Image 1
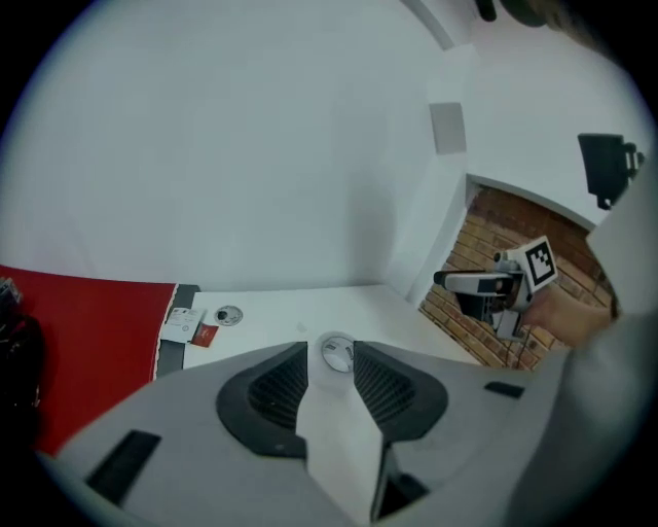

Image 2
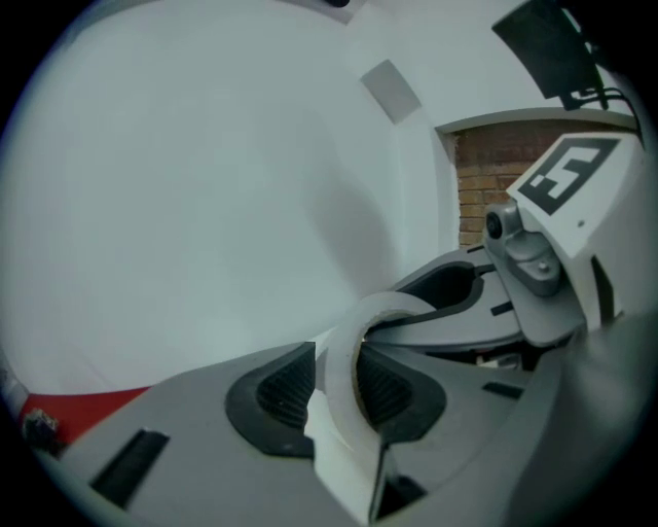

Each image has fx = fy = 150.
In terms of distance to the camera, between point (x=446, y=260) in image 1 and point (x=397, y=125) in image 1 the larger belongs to point (x=446, y=260) in image 1.
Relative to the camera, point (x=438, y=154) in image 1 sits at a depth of 57.8 cm.
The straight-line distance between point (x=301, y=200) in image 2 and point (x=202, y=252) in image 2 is 28.0 cm.
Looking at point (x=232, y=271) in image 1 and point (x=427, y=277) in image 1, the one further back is point (x=427, y=277) in image 1.
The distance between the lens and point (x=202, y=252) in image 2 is 29.5 cm.
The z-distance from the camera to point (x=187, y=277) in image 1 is 37.8 cm.
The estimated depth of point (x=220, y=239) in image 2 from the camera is 31.2 cm.
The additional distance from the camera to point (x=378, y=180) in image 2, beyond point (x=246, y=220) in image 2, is 19.3 cm.
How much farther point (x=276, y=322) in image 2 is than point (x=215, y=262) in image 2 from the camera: 10.3 cm.
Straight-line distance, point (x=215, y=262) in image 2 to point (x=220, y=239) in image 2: 5.7 cm.
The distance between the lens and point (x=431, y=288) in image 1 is 85.3 cm.
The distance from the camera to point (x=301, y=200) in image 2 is 39.6 cm.
